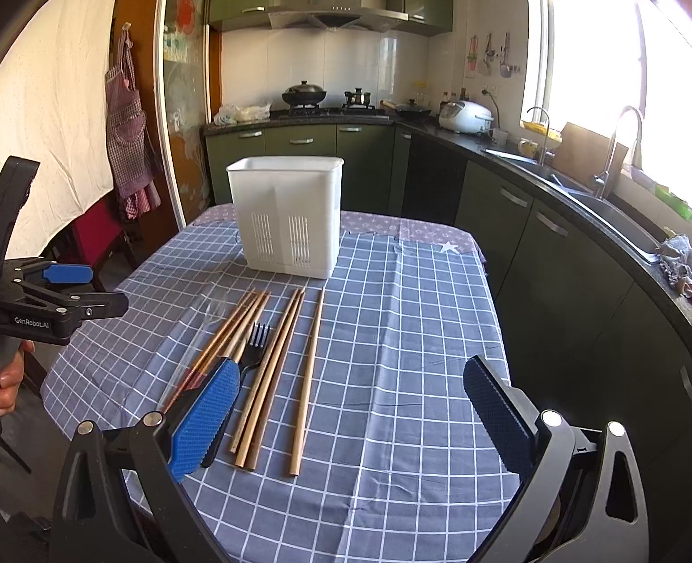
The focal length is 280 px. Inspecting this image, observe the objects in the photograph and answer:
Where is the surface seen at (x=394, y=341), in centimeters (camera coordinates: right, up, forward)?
(5.5, -6.8, 30.4)

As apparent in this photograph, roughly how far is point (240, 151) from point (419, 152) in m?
1.130

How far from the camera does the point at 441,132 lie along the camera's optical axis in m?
1.297

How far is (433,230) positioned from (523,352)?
589 mm

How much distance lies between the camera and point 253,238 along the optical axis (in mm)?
366

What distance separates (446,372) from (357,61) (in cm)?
236.6

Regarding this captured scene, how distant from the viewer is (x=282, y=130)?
61.15 inches

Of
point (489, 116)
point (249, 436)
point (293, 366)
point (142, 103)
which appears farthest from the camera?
point (489, 116)

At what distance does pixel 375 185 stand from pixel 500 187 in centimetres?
122.5

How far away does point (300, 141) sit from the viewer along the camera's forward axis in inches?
63.98

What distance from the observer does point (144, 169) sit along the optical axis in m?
0.989

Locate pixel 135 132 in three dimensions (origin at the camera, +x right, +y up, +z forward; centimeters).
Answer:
(-96.8, 68.8, 85.4)

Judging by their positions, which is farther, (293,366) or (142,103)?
(142,103)

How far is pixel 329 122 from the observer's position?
1.572m

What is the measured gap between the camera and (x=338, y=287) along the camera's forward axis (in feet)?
1.235

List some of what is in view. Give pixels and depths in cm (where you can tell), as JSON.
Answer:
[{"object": "white slotted utensil holder", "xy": [288, 216], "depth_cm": 33.1}, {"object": "clear plastic spoon", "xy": [207, 319]}, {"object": "sink", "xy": [588, 200]}, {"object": "black plastic fork", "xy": [254, 346], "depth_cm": 28.9}]

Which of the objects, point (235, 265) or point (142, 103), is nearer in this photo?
point (235, 265)

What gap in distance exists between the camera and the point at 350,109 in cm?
176.4
